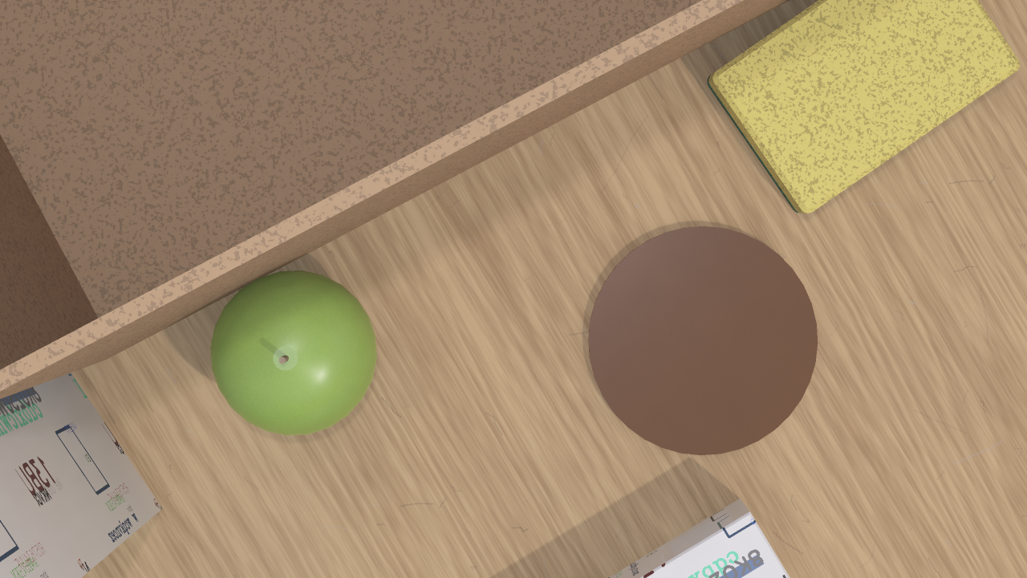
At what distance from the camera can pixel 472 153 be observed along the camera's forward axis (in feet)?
2.147

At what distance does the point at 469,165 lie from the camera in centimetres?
76.1

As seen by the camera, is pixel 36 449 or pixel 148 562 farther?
pixel 148 562

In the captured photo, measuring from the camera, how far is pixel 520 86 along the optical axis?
2.593 feet

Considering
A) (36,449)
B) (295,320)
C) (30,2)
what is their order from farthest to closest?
(30,2) > (295,320) > (36,449)

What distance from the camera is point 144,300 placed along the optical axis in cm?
57.7

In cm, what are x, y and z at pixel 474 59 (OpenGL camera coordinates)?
(-1.5, 9.1, -79.0)

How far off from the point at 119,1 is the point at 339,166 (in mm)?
108

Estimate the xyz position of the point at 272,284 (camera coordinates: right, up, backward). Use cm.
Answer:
(-9.1, 0.2, -75.2)

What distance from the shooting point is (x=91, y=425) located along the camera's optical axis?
0.776 meters

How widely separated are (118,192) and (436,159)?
25.6 cm

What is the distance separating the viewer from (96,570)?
0.801 meters

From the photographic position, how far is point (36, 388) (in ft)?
2.419

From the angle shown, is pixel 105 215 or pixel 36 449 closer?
pixel 36 449

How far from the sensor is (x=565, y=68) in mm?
790

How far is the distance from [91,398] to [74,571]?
16.0cm
